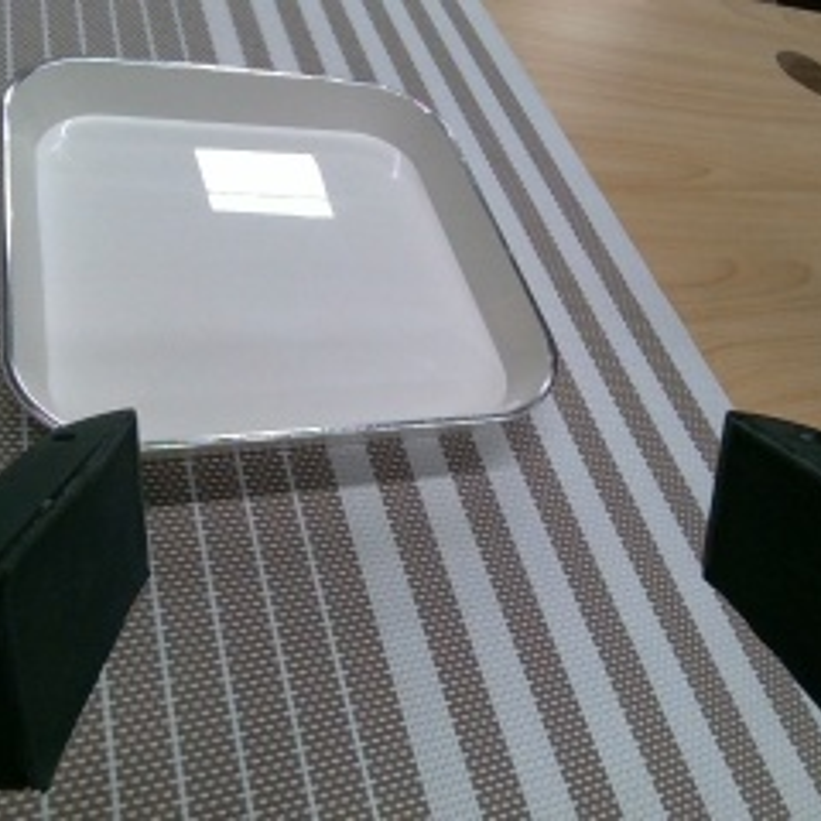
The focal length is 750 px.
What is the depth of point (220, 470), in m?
0.19
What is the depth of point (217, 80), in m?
0.26
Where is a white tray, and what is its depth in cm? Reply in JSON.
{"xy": [254, 258], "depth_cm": 23.5}
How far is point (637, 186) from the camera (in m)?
0.32
